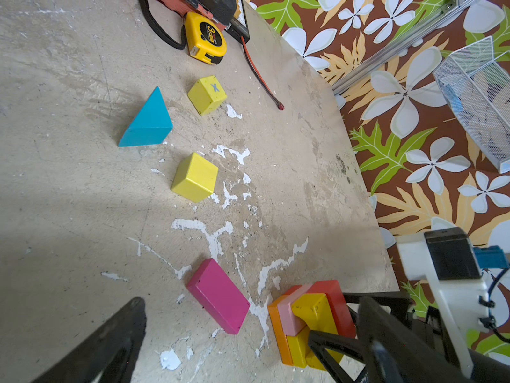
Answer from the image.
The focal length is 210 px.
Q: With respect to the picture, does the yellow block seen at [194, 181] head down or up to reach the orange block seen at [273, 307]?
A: down
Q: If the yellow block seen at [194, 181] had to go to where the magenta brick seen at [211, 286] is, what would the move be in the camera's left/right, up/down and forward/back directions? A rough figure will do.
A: 1 in right / 3 in down / 0 in back
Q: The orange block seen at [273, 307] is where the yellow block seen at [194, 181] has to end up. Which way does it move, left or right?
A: right
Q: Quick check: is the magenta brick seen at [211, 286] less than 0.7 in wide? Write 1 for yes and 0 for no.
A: 0
